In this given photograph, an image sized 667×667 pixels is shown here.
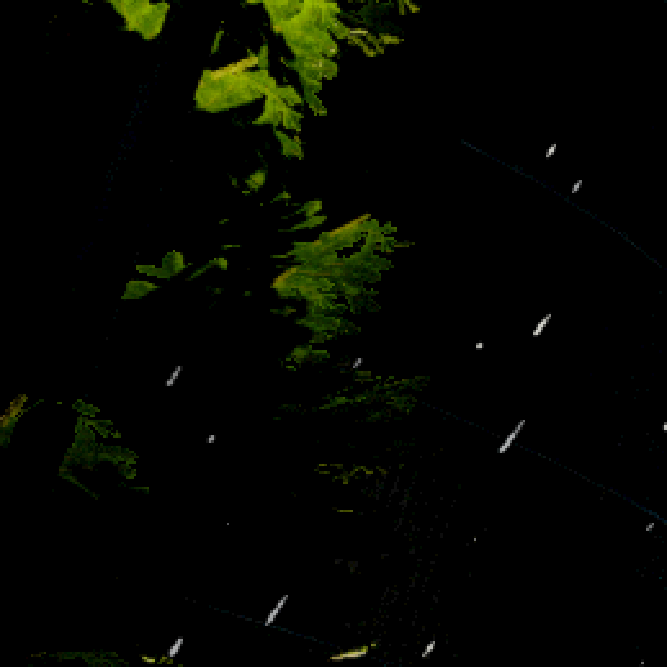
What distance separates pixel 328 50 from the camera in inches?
209

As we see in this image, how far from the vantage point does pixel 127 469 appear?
4100 millimetres

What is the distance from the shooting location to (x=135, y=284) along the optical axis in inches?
177

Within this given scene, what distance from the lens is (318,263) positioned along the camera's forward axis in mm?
5696

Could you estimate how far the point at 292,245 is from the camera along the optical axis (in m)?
5.40
